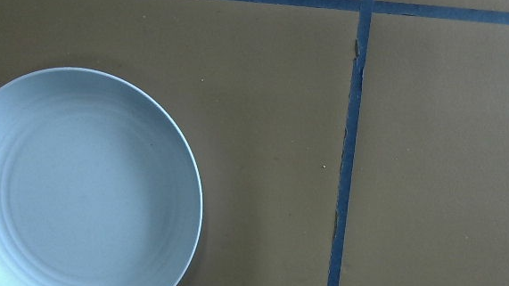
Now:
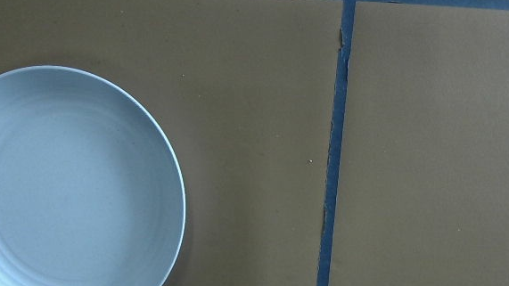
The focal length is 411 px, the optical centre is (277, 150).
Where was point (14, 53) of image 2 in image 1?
[37, 54]
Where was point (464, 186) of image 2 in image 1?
[473, 195]
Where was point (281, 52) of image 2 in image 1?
[298, 60]
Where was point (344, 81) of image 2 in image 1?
[358, 90]
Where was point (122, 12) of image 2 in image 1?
[144, 17]
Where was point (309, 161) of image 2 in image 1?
[323, 167]
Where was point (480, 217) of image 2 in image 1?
[487, 225]
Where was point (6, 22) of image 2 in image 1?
[31, 24]
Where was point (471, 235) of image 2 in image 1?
[478, 242]
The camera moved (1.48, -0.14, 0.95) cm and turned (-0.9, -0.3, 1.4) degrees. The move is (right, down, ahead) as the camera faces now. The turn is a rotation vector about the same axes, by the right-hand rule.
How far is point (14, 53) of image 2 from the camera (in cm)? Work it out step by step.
In image 1: (37, 54)
Lens distortion: small
Without the rotation = (37, 54) rotated by (0.9, 0.3, -1.4) degrees = (37, 53)
Shift in x = 37 - 14 = 23 px
Pixels from centre = 37 - 277 = -240 px
Depth = (focal length * move right - pixels from centre * move ahead) / shift = (411 * 1.48 - (-240) * 0.95) / 23 = (608.28 - (-228)) / 23 = 836.28 / 23 = 36.4 cm
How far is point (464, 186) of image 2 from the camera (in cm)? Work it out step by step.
In image 1: (473, 195)
Lens distortion: small
Without the rotation = (473, 195) rotated by (0.9, 0.3, -1.4) degrees = (476, 184)
Shift in x = 476 - 464 = 12 px
Pixels from centre = 476 - 277 = 199 px
Depth = (focal length * move right - pixels from centre * move ahead) / shift = (411 * 1.48 - 199 * 0.95) / 12 = (608.28 - 189.05) / 12 = 419.23 / 12 = 34.9 cm
